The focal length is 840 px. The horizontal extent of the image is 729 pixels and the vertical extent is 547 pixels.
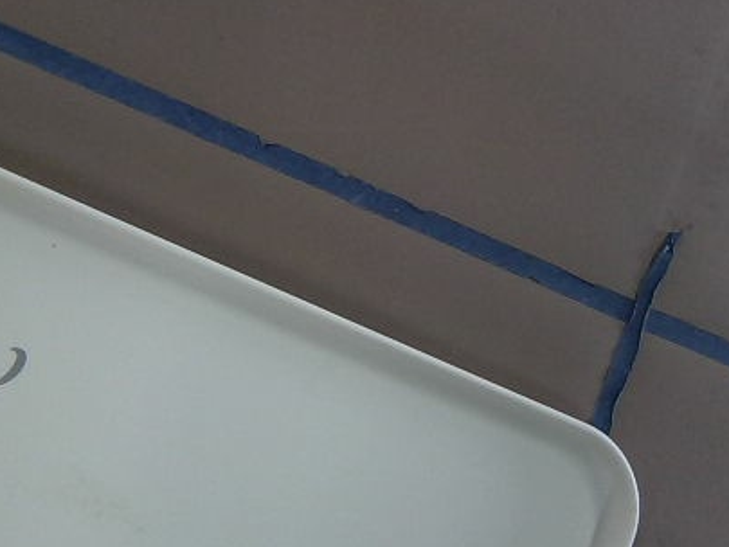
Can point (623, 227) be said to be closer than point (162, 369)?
No

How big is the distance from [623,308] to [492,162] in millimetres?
81

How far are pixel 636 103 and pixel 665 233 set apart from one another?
0.183 ft

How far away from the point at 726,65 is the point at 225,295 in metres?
0.232

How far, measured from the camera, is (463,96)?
0.334 meters

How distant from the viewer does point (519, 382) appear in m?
0.330

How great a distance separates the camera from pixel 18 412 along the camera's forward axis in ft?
0.993

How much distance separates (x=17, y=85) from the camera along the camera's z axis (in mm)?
311

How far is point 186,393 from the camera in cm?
31.1

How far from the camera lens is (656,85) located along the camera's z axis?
1.133ft

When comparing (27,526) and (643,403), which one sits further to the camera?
(643,403)

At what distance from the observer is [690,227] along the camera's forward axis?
0.344 m

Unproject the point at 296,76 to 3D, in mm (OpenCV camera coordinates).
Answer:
(-26, -76, 325)

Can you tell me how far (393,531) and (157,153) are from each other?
0.167m

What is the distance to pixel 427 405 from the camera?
32.1cm

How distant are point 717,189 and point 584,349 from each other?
91 mm

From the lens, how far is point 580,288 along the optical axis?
1.101 feet

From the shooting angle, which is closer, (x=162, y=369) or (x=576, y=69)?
(x=162, y=369)

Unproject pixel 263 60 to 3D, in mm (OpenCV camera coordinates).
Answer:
(-39, -82, 324)

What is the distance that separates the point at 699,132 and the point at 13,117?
0.890 ft

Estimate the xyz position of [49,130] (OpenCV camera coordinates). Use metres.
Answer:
(-0.114, -0.052, 0.312)
